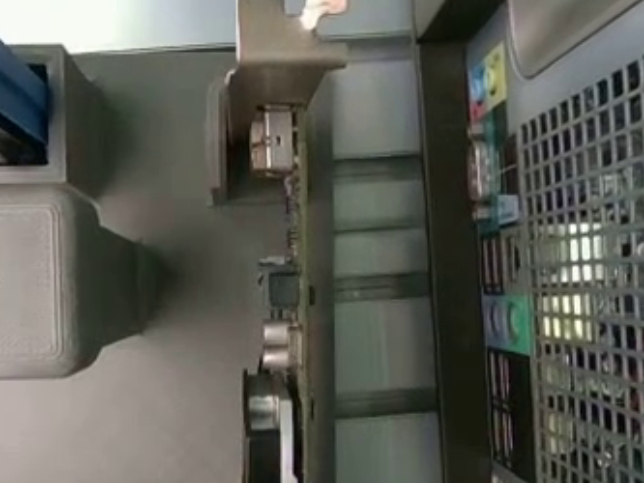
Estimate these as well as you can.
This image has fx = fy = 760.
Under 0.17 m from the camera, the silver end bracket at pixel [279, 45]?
Yes
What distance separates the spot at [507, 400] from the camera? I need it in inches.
9.0 in
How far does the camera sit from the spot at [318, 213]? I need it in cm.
25.6 cm
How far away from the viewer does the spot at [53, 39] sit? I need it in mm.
257 mm
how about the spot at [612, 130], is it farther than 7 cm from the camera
Yes
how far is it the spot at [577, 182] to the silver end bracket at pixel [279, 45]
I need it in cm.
7.9 cm
